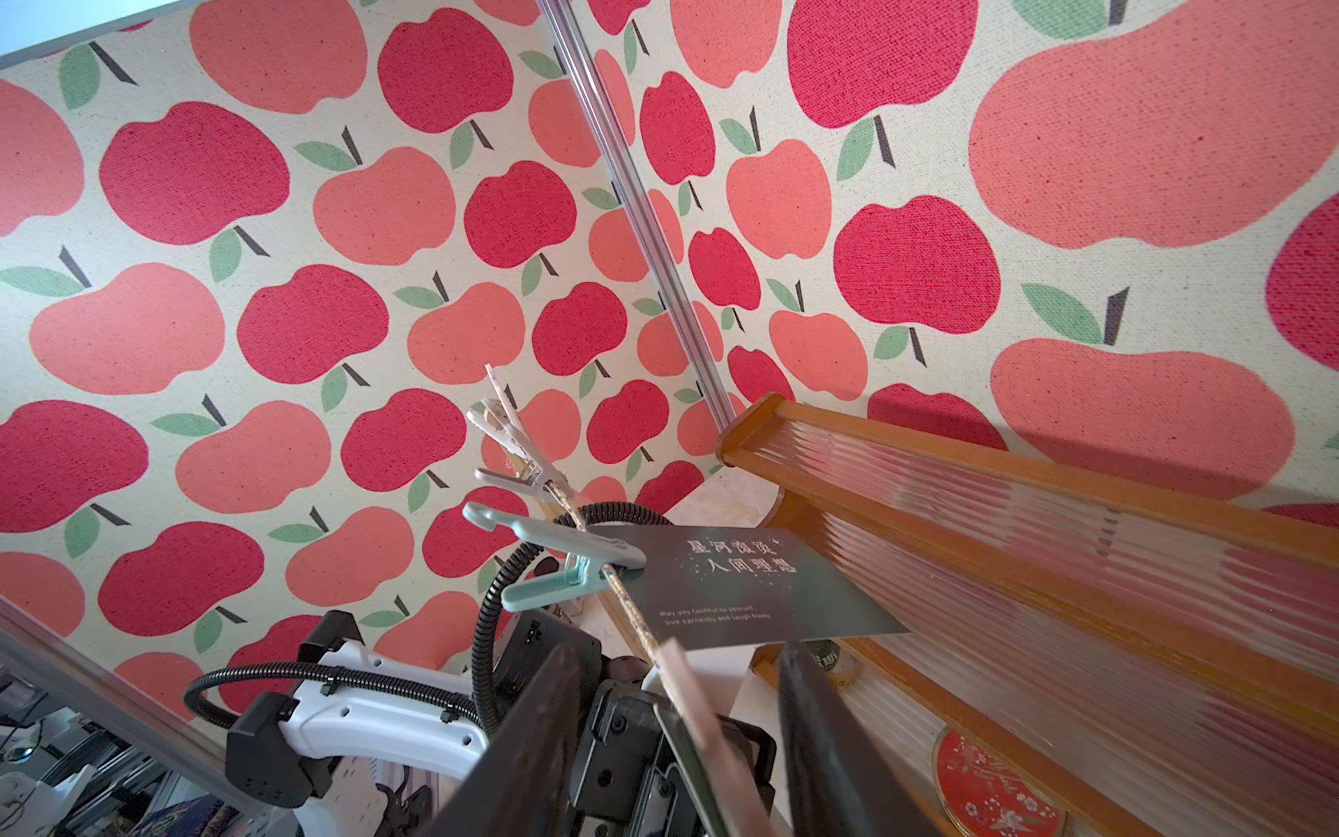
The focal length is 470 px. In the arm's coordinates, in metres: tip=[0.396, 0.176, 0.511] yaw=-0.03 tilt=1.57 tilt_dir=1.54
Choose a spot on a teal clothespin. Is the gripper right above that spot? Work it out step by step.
Teal clothespin: at (597, 550)
Where the gripper would land: (721, 753)
Gap right in the picture ≈ -0.045 m
Gap up in the picture ≈ 0.080 m
Picture right, in the arm's axes = (cos(yaw), sin(yaw)) = (cos(-0.03), sin(-0.03)) = (1.000, -0.030)
Picture up, in the arm's axes = (-sin(yaw), cos(yaw)) = (0.030, 1.000)
Move = gap right × picture right + gap up × picture up = -0.045 × (1.000, -0.030) + 0.080 × (0.030, 1.000) = (-0.043, 0.081) m
Target = tip + move = (0.396, 0.176) + (-0.043, 0.081) = (0.353, 0.257) m
Distance to move = √((-0.043)² + 0.081²) = 0.092 m
Lined up (within 0.02 m)? 0.092 ≥ 0.02, so no
